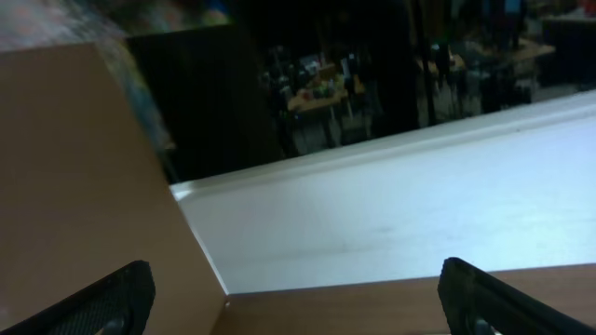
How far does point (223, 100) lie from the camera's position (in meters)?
0.824

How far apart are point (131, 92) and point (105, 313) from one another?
80.6cm

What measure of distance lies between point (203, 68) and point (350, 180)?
48.4 centimetres

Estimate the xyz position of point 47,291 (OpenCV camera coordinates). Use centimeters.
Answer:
(-41.7, 20.4, 49.4)

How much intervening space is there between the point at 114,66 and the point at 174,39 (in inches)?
6.35

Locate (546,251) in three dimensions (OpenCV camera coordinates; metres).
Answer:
(0.563, 0.190, 0.681)

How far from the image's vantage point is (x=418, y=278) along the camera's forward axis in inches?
30.66

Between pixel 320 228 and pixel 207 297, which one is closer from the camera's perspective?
pixel 320 228

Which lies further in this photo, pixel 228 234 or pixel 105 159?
pixel 228 234

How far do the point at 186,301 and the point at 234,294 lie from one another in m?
0.194

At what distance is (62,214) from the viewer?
1.769 feet

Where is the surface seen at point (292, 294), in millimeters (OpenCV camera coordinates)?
(-19, 362, 866)

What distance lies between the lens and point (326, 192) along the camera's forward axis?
71.7cm

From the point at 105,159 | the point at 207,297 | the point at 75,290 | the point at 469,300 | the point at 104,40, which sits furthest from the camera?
the point at 207,297

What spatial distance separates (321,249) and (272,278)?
195 millimetres

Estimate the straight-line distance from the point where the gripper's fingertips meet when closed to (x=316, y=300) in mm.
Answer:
799

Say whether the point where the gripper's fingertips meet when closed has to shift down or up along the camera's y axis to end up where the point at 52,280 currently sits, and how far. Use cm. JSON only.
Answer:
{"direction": "down", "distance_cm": 15.6}

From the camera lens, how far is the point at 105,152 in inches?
25.35

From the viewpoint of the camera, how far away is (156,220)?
0.740m

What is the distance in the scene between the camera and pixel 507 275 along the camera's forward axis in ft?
2.311

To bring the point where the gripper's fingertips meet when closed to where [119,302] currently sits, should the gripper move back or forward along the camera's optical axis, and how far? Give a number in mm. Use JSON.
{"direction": "back", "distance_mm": 18}

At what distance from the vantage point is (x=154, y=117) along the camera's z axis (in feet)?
2.645

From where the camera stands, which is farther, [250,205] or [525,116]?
[250,205]

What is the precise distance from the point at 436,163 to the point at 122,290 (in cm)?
65.1

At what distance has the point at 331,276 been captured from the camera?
0.837m

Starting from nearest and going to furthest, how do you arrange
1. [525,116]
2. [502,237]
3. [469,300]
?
[469,300] < [525,116] < [502,237]

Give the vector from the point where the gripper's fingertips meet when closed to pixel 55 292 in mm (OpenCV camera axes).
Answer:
(-411, 177, 410)
